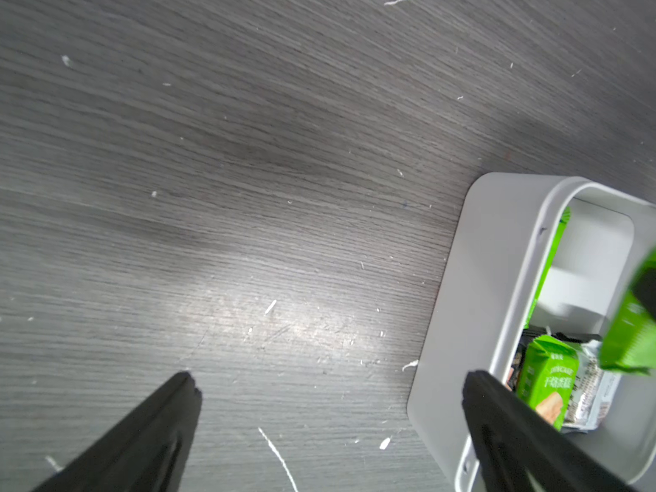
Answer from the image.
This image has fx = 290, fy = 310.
If the green DRYCAKE packet at (639, 349) were moved to the opposite side of the gripper, would it then be to the right of the gripper from the camera's view?
A. no B. yes
=> A. no
Measuring sideways from the green DRYCAKE packet at (639, 349), which edge of the frame, left or right, could a ruler reach in the shortest distance?
A. right B. left
=> A. right
